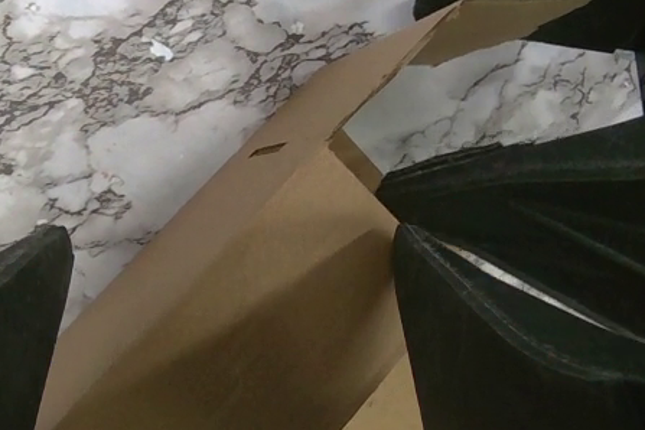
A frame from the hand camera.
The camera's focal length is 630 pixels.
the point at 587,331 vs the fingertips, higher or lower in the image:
lower
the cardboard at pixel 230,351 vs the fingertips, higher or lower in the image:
lower
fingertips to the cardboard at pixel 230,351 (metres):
0.026
